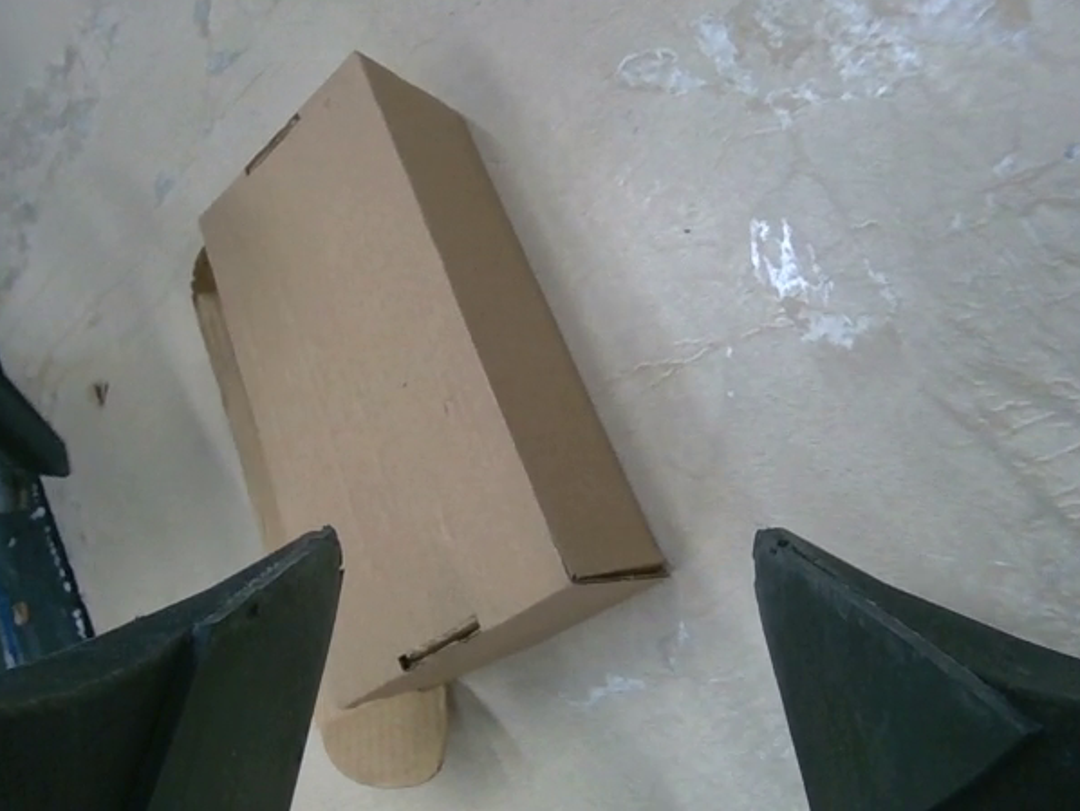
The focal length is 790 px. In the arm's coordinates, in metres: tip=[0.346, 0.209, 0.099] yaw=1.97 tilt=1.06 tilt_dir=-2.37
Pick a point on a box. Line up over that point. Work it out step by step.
Box: at (412, 418)
Where the gripper would land: (718, 516)
Offset right in the picture ≈ -0.068 m
Offset up in the picture ≈ 0.027 m
Picture right, in the arm's axes = (cos(yaw), sin(yaw)) = (cos(1.97), sin(1.97)) = (-0.389, 0.921)
Picture up, in the arm's axes = (-sin(yaw), cos(yaw)) = (-0.921, -0.389)
Move = offset right × picture right + offset up × picture up = -0.068 × (-0.389, 0.921) + 0.027 × (-0.921, -0.389) = (0.002, -0.073) m
Target = tip + move = (0.346, 0.209) + (0.002, -0.073) = (0.348, 0.136) m
Distance to move = √(0.002² + (-0.073)²) = 0.073 m
Lined up before moving (within 0.02 m)? 0.073 ≥ 0.02, so no
